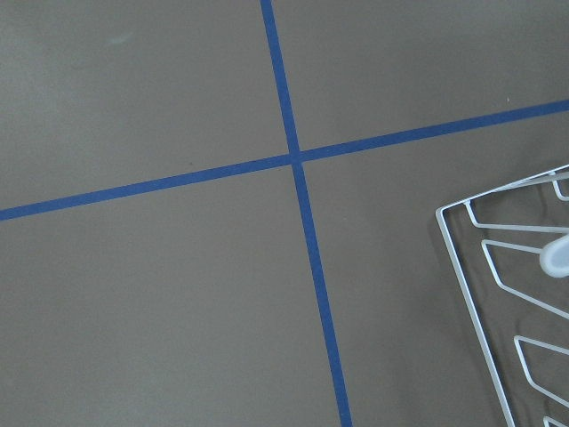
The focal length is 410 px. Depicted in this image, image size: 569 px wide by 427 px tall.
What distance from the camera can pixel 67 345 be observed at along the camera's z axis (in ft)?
1.282

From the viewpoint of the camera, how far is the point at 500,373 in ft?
1.220

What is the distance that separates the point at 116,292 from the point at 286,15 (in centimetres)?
30.6

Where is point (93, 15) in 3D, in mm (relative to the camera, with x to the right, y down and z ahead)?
(-184, -192, 396)

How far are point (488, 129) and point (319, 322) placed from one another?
0.771 ft

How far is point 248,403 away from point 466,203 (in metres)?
0.271

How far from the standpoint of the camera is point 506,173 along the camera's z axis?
37.5 cm

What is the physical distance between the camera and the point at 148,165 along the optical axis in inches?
15.40

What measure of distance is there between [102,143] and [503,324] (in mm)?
408

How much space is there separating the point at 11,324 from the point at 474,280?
437 mm

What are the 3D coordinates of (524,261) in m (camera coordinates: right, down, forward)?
(0.217, 0.041, 0.372)

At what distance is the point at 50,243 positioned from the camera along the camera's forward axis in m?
0.394

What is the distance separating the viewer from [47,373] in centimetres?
39.1

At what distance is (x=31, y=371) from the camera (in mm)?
392

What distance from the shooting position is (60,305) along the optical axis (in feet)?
1.286

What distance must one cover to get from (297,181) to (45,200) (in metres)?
0.242

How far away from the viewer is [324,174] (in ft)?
1.258

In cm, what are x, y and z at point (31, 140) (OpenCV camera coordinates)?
(-24.4, -7.2, 39.7)
